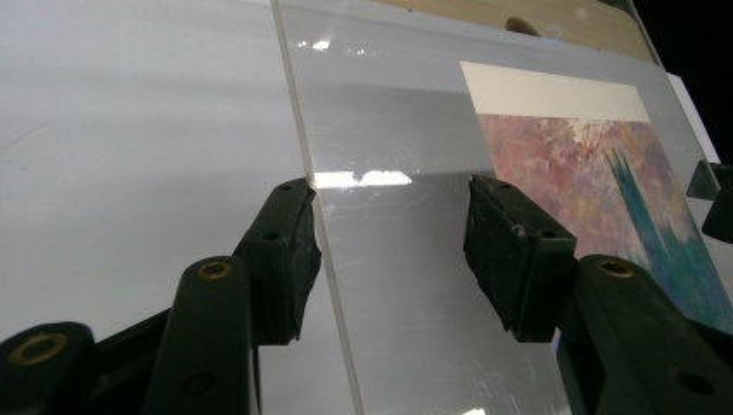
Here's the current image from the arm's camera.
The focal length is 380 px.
Prompt: Which is further off, the spot at pixel 369,199 or the spot at pixel 194,140?
Response: spot at pixel 369,199

Prompt: From where this photo was taken, how far away is the spot at pixel 303,61, in cm? Roughly is fine. Number only.
Response: 18

Prompt: Given the spot at pixel 301,56 and the spot at pixel 315,327, return the one farther from the camera.
Response: spot at pixel 301,56

Prompt: camera to the spot at pixel 590,277 longer than camera to the spot at pixel 63,300?
Response: No.

Prompt: dist the spot at pixel 590,277 to the spot at pixel 303,61, in cm? Roughly is fine. Number only.
Response: 16

